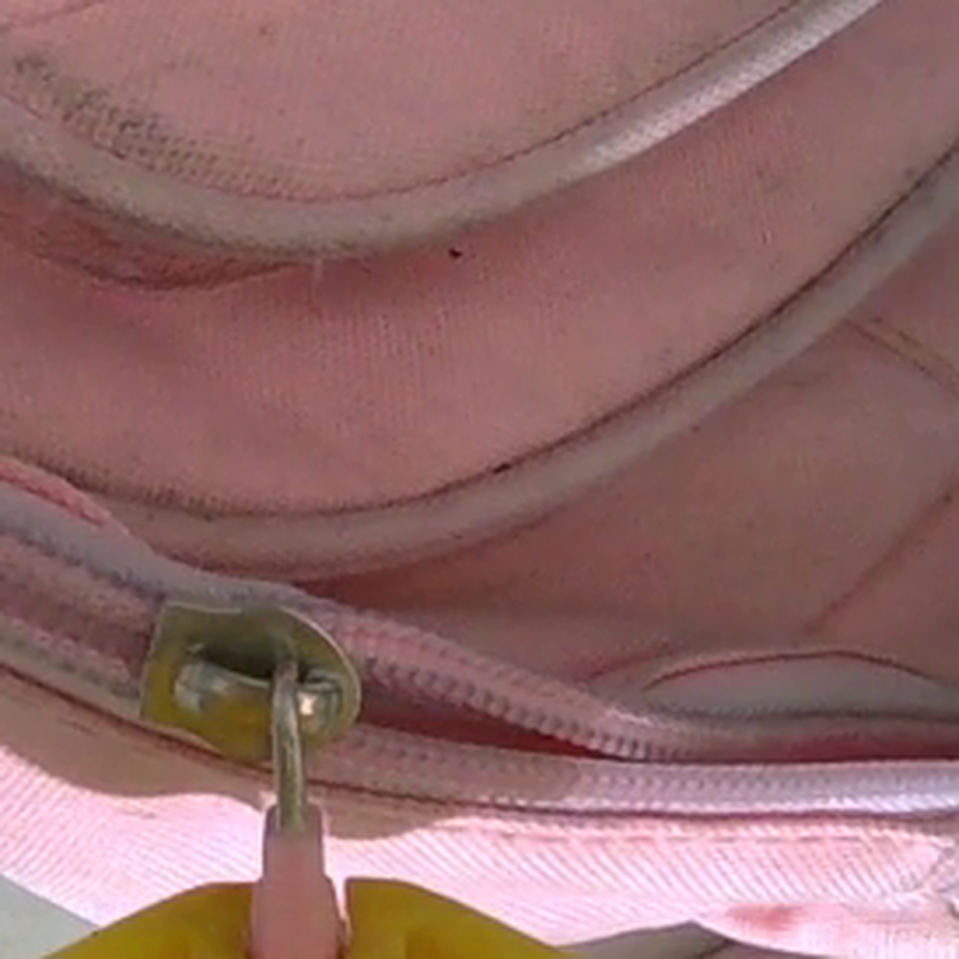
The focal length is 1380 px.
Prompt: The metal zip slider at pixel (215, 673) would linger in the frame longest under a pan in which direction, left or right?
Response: Left

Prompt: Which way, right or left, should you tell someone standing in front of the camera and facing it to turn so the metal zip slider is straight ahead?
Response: Right

